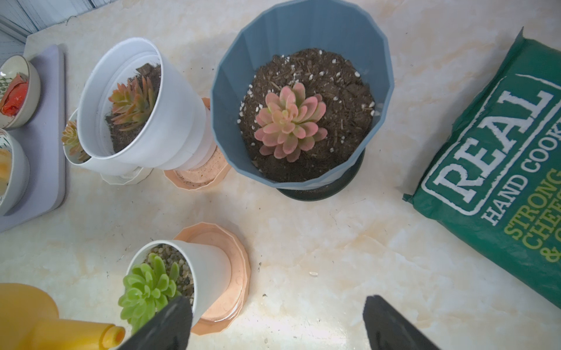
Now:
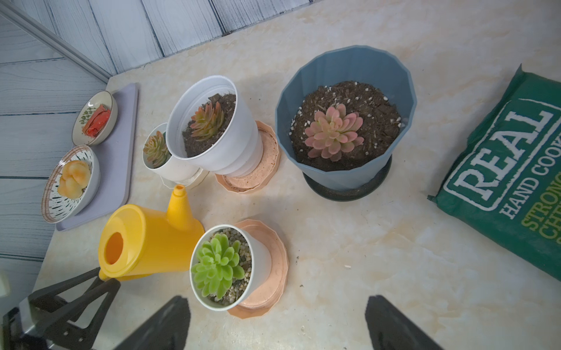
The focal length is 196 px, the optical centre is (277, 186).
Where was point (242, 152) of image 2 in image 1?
[183, 145]
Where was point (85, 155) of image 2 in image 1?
[5, 141]
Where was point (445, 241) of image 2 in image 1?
[419, 244]
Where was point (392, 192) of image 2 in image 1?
[364, 188]
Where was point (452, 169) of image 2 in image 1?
[432, 162]
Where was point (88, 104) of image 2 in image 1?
[1, 73]
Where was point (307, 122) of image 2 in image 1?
[258, 107]
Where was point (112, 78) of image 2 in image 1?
[31, 37]
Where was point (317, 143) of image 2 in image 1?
[268, 137]
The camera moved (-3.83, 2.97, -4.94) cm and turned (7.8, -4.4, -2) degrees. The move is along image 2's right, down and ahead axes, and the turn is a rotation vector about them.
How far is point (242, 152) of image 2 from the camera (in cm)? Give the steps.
In image 1: (183, 145)
Lens distortion: small
Corrected for the turn = (183, 145) rotated by (-7.8, 4.4, 2) degrees = (203, 170)
Shift in x = 203 − 242 = -39 px
Pixels from centre = 203 − 277 = -74 px
Depth = (focal length × move right − pixels from centre × move ahead) / shift = (196 × (-3.83) − (-74) × (-4.94)) / (-39) = (-750.68 − 365.56) / (-39) = -1116.24 / (-39) = 28.6 cm
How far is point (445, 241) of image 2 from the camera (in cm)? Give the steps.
In image 1: (419, 244)
Lens distortion: small
Corrected for the turn = (419, 244) rotated by (-7.8, 4.4, 2) degrees = (450, 285)
Shift in y = 285 − 241 = 44 px
Pixels from centre = 285 − 186 = 99 px
Depth = (focal length × move down − pixels from centre × move ahead) / shift = (196 × 2.97 − 99 × (-4.94)) / 44 = (582.12 − (-489.06)) / 44 = 1071.18 / 44 = 24.3 cm
